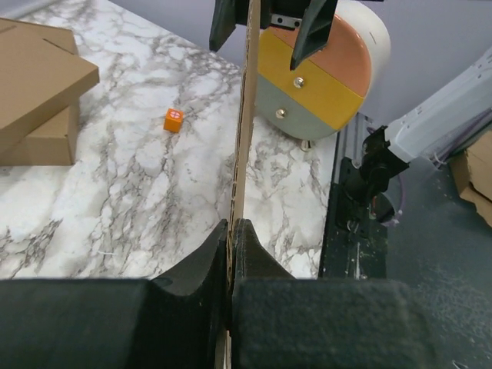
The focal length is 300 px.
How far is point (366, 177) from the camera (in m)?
0.552
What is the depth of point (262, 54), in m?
0.569
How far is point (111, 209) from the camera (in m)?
0.430
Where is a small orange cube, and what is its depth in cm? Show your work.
Position in the image: (173, 121)
Edge pixels: (170, 130), (176, 110)
Apparent span = √((176 - 170)² + (130 - 110)²) = 21 px
Actual span ≈ 3.9 cm
Distance from the camera = focal length × actual span / apparent span = 300 × 3.9 / 21 = 55.7 cm
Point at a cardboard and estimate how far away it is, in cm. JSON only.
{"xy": [472, 167], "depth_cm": 76.1}
